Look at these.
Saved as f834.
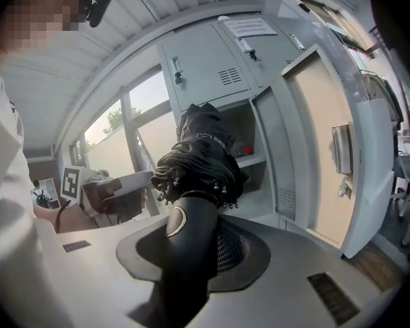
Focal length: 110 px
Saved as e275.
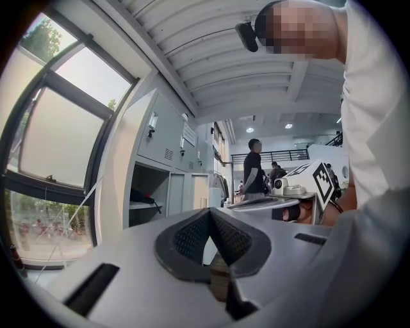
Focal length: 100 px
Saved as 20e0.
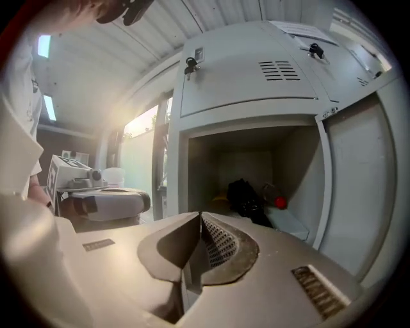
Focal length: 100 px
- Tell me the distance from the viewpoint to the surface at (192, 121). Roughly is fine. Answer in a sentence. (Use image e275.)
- The camera is separated from the surface at (192, 121) by 81 inches.
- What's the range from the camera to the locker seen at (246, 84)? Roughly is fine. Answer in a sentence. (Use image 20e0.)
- Measured from the camera, the locker seen at (246, 84) is 6 inches away.
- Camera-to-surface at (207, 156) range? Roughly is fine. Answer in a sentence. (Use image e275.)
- The surface at (207, 156) lies at roughly 52 inches from the camera.
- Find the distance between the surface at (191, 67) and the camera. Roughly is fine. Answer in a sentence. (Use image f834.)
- From where the picture was taken, the surface at (191, 67) is about 13 inches away.
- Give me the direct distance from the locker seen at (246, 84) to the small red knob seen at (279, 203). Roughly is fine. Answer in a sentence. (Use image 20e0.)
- The small red knob seen at (279, 203) lies at a distance from the locker seen at (246, 84) of about 13 inches.
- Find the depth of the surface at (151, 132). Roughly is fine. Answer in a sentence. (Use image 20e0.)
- The depth of the surface at (151, 132) is 57 inches.
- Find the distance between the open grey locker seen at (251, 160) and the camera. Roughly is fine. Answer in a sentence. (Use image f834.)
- Looking through the camera, the open grey locker seen at (251, 160) is about 16 inches away.
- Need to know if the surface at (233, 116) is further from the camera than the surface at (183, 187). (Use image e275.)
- Yes
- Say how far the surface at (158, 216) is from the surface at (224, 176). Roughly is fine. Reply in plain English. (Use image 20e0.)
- Straight-line distance, the surface at (158, 216) to the surface at (224, 176): 48 inches.
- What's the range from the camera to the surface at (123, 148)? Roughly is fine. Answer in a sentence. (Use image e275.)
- The surface at (123, 148) appears at a camera distance of 17 inches.
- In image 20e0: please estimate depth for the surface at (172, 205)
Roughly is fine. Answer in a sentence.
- The estimated depth of the surface at (172, 205) from the camera is 7 inches.
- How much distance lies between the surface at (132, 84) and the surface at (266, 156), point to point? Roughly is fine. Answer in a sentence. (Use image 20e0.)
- The surface at (132, 84) and the surface at (266, 156) are 89 inches apart.
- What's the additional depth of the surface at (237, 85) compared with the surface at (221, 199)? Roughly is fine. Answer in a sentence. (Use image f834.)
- Along the optical axis, the surface at (237, 85) lies beyond the surface at (221, 199) by 9 inches.
